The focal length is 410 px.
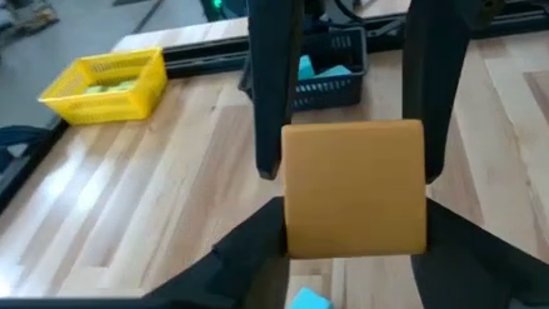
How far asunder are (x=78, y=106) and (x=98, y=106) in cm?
3.0

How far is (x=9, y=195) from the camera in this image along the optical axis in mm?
530

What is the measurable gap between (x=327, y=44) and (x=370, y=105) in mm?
119

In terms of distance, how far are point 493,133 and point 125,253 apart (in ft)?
1.292

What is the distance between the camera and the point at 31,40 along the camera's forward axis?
3.535 meters

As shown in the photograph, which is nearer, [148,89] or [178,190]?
[178,190]

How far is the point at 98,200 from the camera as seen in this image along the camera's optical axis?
1.592 ft

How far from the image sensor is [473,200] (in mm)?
351

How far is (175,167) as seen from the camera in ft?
1.617

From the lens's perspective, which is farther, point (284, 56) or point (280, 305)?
point (284, 56)

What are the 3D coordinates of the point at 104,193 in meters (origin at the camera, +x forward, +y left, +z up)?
(0.492, 0.196, -0.045)

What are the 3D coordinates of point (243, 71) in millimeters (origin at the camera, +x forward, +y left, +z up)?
(585, 43, 118)

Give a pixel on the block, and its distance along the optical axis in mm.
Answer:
[357,188], 87 mm

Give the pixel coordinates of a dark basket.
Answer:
(330, 75)

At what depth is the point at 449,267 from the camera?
0.075 m

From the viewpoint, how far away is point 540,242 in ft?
1.006

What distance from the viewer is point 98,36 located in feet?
10.543

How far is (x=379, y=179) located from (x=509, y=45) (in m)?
0.523

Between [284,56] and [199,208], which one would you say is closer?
[284,56]
